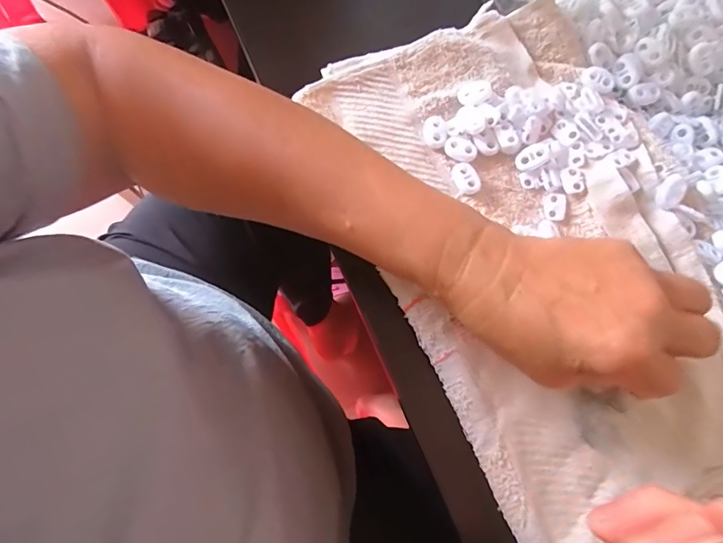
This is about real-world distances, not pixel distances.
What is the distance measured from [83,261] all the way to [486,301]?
0.708 feet

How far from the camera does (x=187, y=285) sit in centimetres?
39.9

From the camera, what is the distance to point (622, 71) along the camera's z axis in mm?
304

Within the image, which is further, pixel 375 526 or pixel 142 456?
pixel 375 526

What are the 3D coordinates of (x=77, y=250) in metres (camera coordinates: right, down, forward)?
(-0.160, -0.012, 0.241)

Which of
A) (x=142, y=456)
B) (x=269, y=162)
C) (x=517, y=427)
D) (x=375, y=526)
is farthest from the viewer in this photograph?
(x=375, y=526)

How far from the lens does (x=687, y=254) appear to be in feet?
0.891

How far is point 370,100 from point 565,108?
0.134 m

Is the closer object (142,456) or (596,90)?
(142,456)

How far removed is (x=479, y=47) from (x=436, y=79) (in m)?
0.038

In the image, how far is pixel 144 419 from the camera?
19.7 centimetres

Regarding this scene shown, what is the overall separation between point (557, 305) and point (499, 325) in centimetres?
2.7

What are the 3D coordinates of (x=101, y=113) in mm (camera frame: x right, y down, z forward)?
(-129, -78, 212)

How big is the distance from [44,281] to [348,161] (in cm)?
15.5

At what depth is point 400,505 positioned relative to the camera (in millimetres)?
508

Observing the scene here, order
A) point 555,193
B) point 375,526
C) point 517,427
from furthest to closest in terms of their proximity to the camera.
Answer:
point 375,526
point 555,193
point 517,427

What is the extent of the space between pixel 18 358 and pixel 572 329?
0.767 feet

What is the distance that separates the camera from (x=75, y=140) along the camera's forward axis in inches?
8.29

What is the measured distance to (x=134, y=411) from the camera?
19.6 centimetres

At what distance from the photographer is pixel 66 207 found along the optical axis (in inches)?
9.62

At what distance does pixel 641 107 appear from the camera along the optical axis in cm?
30.9

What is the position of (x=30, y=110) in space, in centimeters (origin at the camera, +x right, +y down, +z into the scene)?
(-14.9, -7.2, 19.2)

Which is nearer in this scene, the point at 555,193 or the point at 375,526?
the point at 555,193
